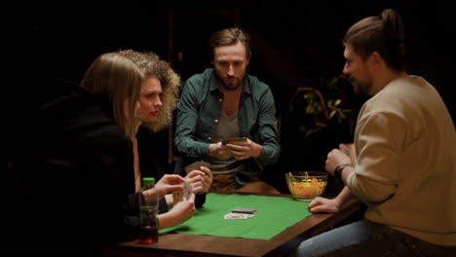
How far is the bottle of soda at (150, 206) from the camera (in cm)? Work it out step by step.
Endpoints: (149, 177), (149, 244)
Real size ≈ 26.3 cm
Apparent size = 244 - 177 = 67 px
Focal length ≈ 530 px
Distance from the camera = focal length · real size / apparent size = 530 · 26.3 / 67 = 208.0 cm
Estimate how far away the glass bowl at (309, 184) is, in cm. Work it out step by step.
Endpoints: (285, 178), (328, 178)
Real size ≈ 24.9 cm
Apparent size = 328 - 285 = 43 px
Distance from the camera = focal length · real size / apparent size = 530 · 24.9 / 43 = 306.9 cm
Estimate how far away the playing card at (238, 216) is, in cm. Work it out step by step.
Endpoints: (224, 216), (254, 216)
Real size ≈ 14.5 cm
Apparent size = 254 - 224 = 30 px
Distance from the camera = focal length · real size / apparent size = 530 · 14.5 / 30 = 256.2 cm
